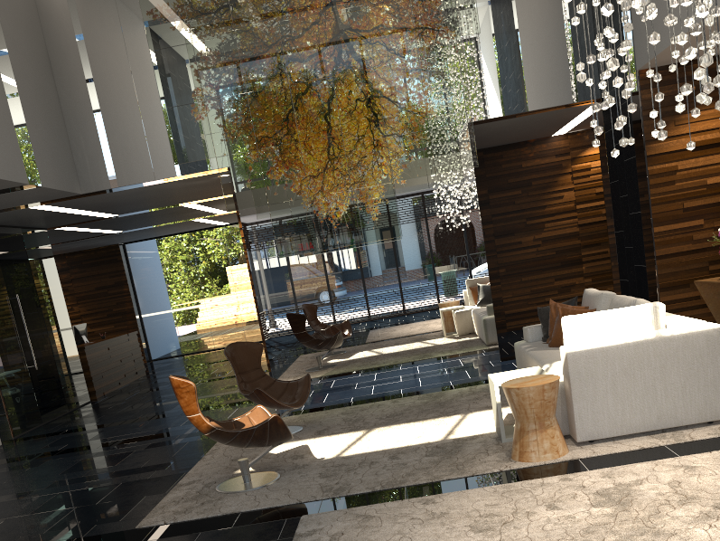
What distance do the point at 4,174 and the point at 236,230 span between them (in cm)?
1096

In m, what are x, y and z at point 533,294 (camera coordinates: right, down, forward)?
(2.72, 0.38, 12.34)

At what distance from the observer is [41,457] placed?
8.42 m

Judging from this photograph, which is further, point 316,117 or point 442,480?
point 316,117

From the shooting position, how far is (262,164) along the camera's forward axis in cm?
864

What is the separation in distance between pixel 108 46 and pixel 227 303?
385 inches

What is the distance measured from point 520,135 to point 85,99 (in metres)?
5.75

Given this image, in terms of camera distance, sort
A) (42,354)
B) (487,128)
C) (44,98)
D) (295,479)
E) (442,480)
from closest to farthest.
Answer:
(442,480) < (295,479) < (44,98) < (487,128) < (42,354)

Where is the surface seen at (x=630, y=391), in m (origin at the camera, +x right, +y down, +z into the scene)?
(1.81, 0.80, 5.14)

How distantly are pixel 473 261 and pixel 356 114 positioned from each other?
2217 mm

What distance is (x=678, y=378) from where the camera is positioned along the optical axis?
5.12 meters

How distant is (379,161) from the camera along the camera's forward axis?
8.58m

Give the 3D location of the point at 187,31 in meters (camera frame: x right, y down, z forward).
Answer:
(-1.76, -2.38, 8.65)

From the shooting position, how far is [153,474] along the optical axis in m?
6.62

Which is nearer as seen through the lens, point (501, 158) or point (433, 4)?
point (433, 4)

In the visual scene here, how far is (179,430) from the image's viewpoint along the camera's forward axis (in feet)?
28.3

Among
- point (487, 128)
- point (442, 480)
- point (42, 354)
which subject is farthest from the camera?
point (42, 354)

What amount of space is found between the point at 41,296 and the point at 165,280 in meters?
6.97

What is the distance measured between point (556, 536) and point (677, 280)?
5.02m

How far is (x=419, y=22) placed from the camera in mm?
8532

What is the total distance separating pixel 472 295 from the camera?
9476 mm

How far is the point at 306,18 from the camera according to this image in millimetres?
8592
